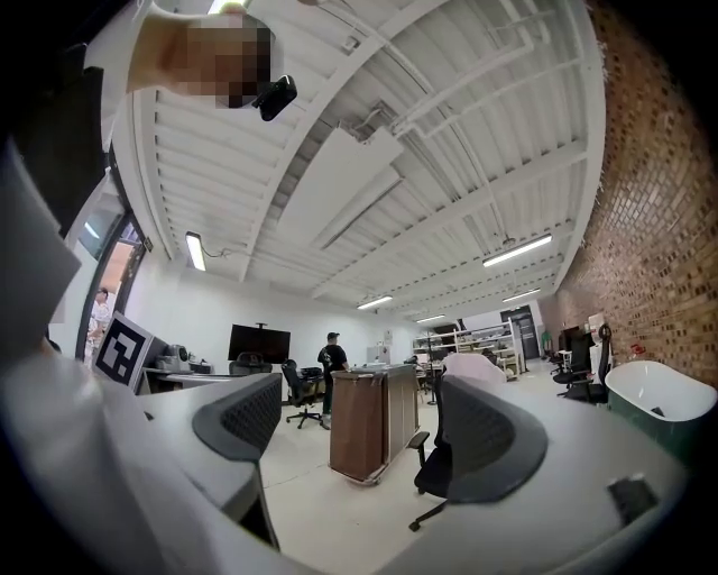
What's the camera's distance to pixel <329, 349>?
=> 302.5 centimeters
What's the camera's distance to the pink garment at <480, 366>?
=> 99.8 centimeters
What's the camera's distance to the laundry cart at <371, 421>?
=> 114.6 centimeters
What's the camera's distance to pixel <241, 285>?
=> 341.1 centimeters
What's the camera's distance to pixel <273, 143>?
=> 116.7 centimeters
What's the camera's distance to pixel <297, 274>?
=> 360.2 centimeters
